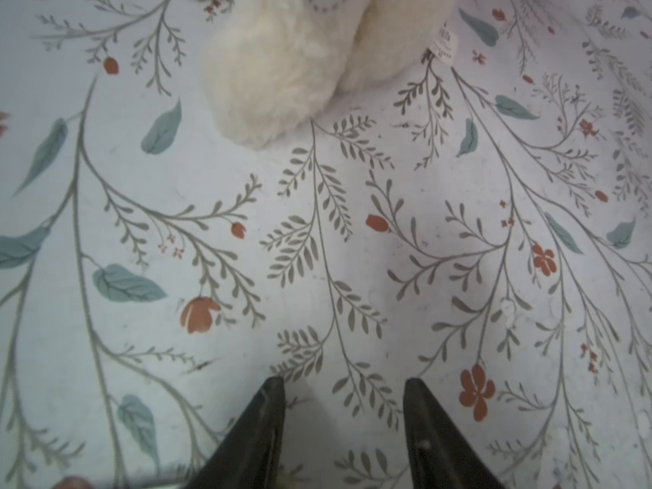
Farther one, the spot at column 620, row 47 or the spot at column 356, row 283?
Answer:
The spot at column 620, row 47
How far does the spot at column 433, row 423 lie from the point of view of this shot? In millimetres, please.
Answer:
71 mm
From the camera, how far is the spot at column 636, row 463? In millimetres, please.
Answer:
120 mm
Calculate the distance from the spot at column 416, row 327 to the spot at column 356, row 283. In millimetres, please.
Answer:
32 mm
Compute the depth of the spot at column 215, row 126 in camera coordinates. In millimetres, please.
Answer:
123 mm
